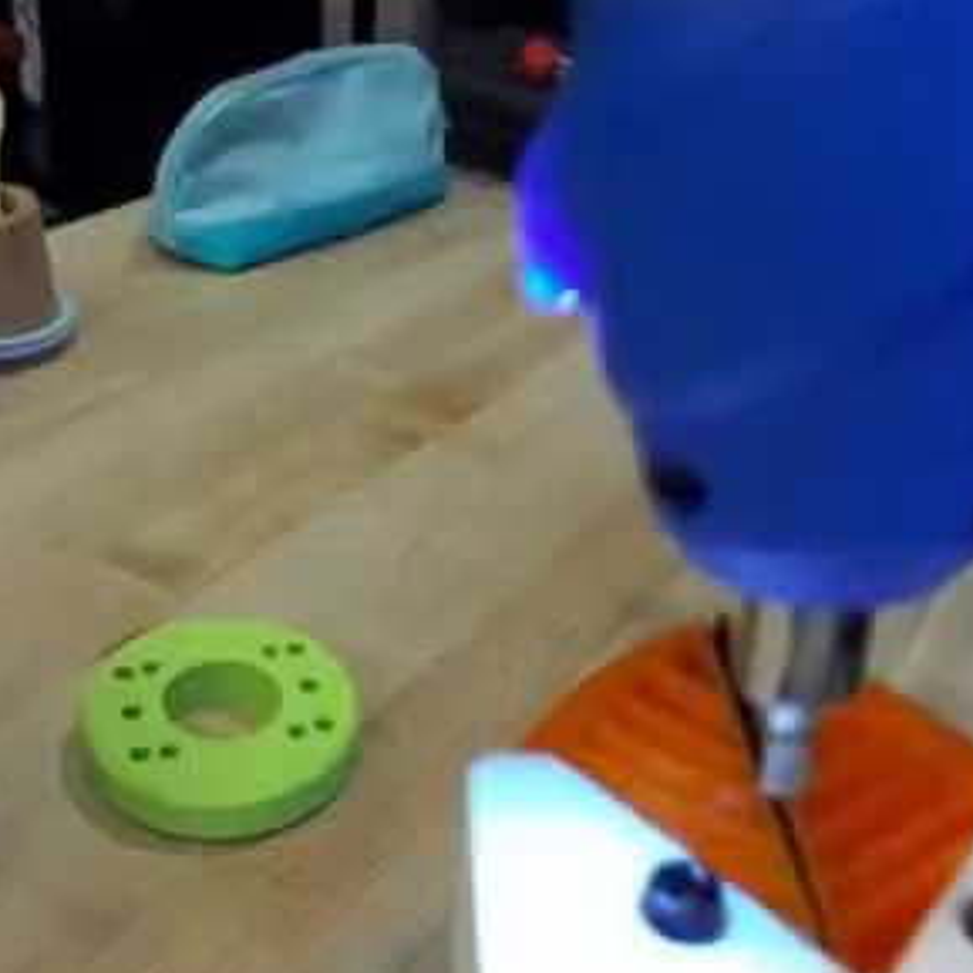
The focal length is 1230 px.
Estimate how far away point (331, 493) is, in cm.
52.8
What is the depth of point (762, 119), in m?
0.077
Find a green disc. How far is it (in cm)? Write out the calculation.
Pixel: (220, 701)
Edge pixels: (82, 730), (358, 730)
Span in pixels = 358 - 82 = 276 px
Actual span ~ 8.5 cm
Distance from the camera = focal length * actual span / span in pixels = 1230 * 8.5 / 276 = 37.9 cm
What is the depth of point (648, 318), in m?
0.090
